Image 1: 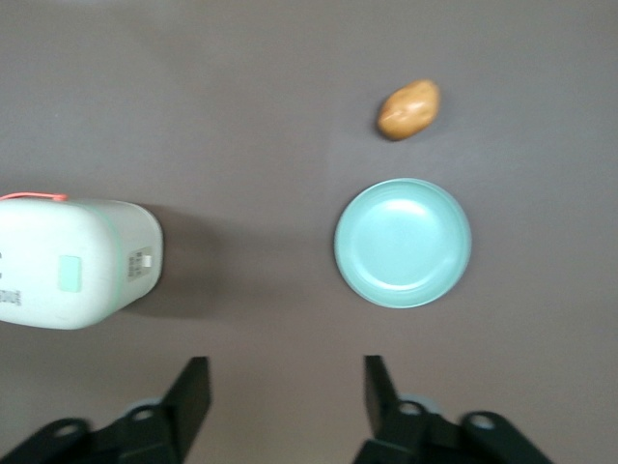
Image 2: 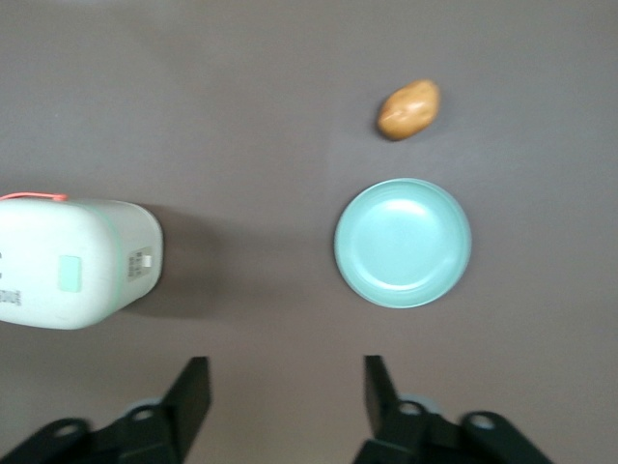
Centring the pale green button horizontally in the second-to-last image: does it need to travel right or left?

Right

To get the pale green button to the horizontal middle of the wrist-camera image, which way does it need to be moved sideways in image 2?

Right

